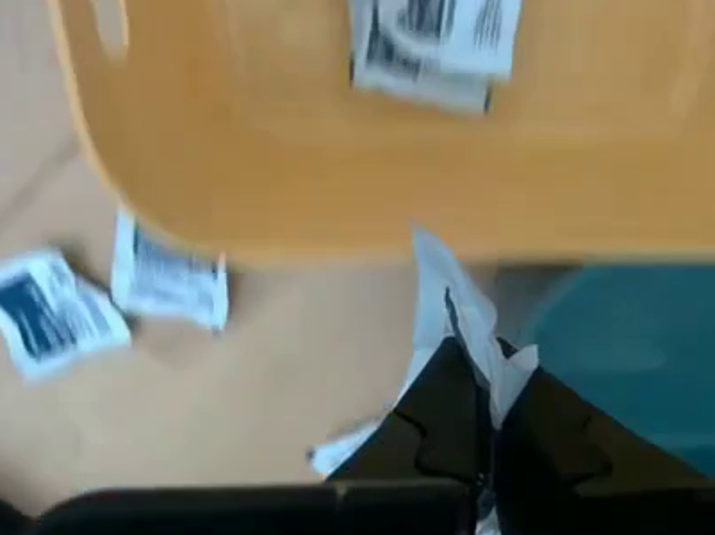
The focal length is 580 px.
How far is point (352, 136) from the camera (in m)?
0.21
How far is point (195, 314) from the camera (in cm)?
23.4
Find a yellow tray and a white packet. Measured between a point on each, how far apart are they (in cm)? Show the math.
Yellow tray: pixel (683, 138), depth ≈ 21.3 cm
White packet: pixel (61, 323), depth ≈ 23.0 cm
Difference in the image plane ≈ 25.2 cm
Depth difference = 23.0 − 21.3 = 1.7 cm
Total distance = √(difference in the image plane² + depth difference²) = √(25.2² + 1.7²) = 25.3 cm
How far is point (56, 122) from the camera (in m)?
0.20
